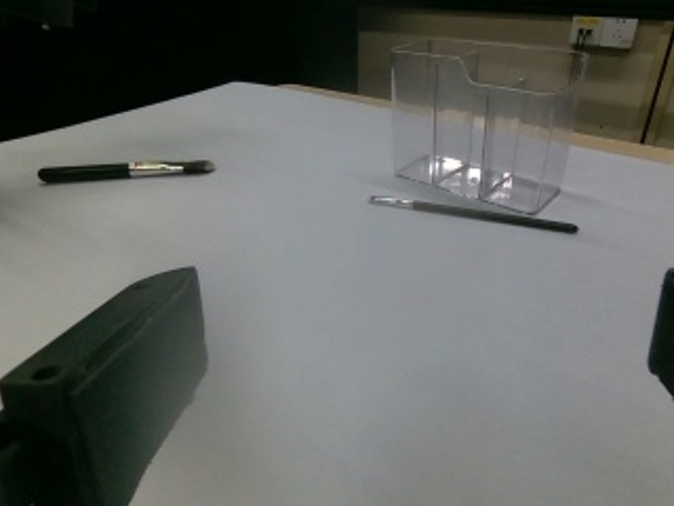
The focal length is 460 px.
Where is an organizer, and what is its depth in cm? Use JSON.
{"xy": [483, 95], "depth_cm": 30.1}
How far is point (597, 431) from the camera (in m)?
0.179
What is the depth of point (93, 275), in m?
0.279
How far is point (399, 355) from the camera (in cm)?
21.6
